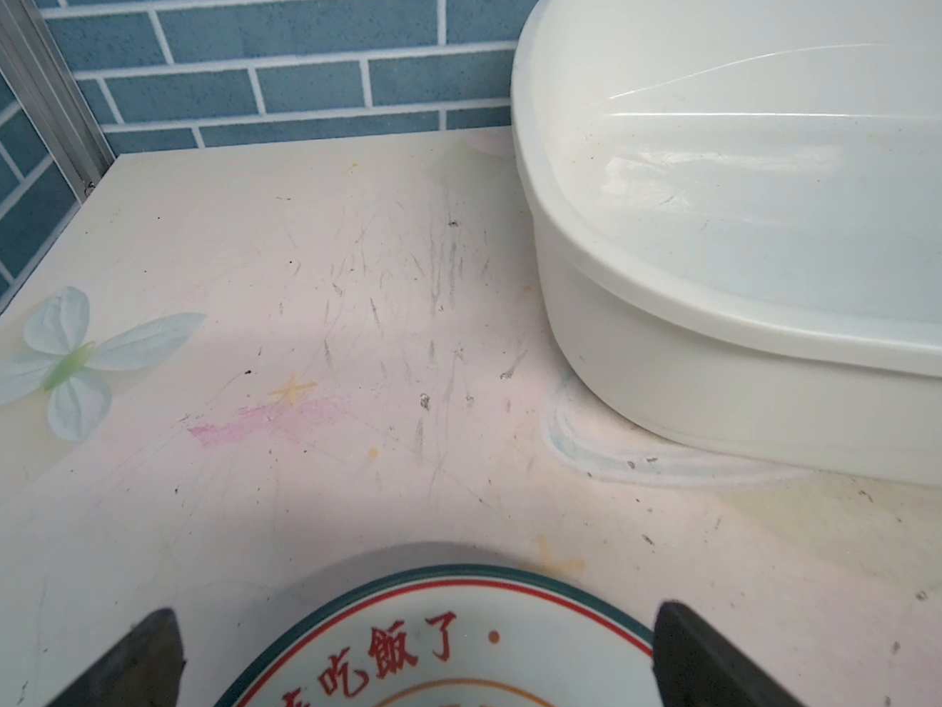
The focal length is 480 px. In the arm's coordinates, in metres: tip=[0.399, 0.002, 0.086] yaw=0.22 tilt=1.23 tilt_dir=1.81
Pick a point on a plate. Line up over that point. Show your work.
Plate: at (458, 649)
Spot straight below the gripper: (419, 699)
Gap right in the picture: about 0.012 m
Gap up in the picture: about 0.013 m
Picture right, in the arm's axes = (cos(yaw), sin(yaw)) = (cos(0.22), sin(0.22)) = (0.976, 0.218)
Picture up, in the arm's axes = (-sin(yaw), cos(yaw)) = (-0.218, 0.976)
Move = gap right * picture right + gap up * picture up = 0.012 * (0.976, 0.218) + 0.013 * (-0.218, 0.976) = (0.009, 0.015) m
Goal = tip + move = (0.399, 0.002) + (0.009, 0.015) = (0.408, 0.017) m
Distance to move = sqrt(0.009^2 + 0.015^2) = 0.017 m
Lined up to begin with (within 0.02 m)? 0.017 < 0.02, so yes
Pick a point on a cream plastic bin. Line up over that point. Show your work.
Cream plastic bin: at (820, 152)
Spot straight below the gripper: (419, 699)
Gap right in the picture: about 0.274 m
Gap up in the picture: about 0.280 m
Picture right, in the arm's axes = (cos(yaw), sin(yaw)) = (cos(0.22), sin(0.22)) = (0.976, 0.218)
Picture up, in the arm's axes = (-sin(yaw), cos(yaw)) = (-0.218, 0.976)
Move = gap right * picture right + gap up * picture up = 0.274 * (0.976, 0.218) + 0.280 * (-0.218, 0.976) = (0.206, 0.333) m
Goal = tip + move = (0.399, 0.002) + (0.206, 0.333) = (0.605, 0.335) m
Distance to move = sqrt(0.206^2 + 0.333^2) = 0.392 m
Lined up to begin with (within 0.02 m)? 0.392 >= 0.02, so no
